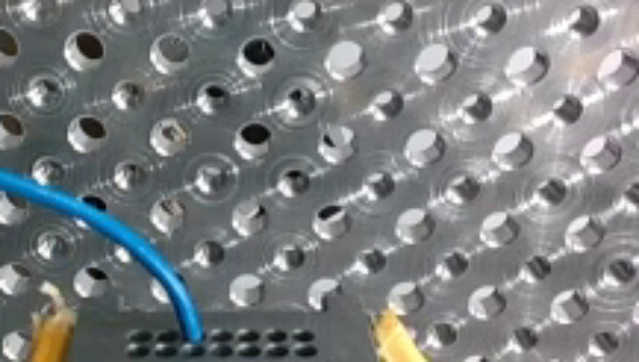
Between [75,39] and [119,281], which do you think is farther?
[119,281]

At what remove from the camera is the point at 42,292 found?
0.222 meters

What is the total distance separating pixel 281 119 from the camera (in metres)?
0.210

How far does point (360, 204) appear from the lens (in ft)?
0.719

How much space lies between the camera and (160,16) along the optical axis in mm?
200

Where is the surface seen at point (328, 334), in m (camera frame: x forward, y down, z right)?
(0.120, 0.021, 0.001)

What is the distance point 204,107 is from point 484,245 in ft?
0.252

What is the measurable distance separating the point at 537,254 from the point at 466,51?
0.180 feet

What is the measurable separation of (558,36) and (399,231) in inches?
2.24

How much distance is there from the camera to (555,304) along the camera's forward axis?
231 millimetres

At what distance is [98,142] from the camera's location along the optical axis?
21.1 centimetres

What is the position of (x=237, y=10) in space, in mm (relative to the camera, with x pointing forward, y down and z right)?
(201, -38, -19)

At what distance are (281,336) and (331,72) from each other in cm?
9.9

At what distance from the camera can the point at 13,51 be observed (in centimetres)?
20.2

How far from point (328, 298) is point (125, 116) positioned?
69mm

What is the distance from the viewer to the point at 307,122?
21.1 cm

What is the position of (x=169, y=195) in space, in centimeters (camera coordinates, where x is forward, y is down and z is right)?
(21.5, 0.4, -3.7)

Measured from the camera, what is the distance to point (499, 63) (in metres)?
0.209

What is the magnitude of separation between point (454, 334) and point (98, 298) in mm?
93
